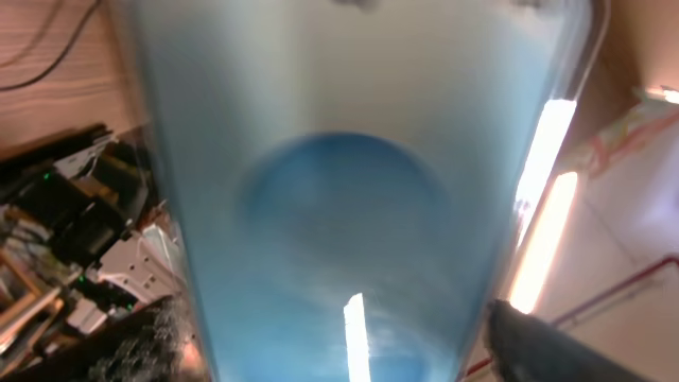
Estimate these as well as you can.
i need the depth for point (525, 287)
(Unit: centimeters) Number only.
243.2
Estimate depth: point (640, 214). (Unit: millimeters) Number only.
2206
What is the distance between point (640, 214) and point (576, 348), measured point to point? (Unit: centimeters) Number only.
286.6
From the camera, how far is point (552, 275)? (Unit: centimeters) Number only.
248.7
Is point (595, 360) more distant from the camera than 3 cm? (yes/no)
yes
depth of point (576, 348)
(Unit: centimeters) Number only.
6.5
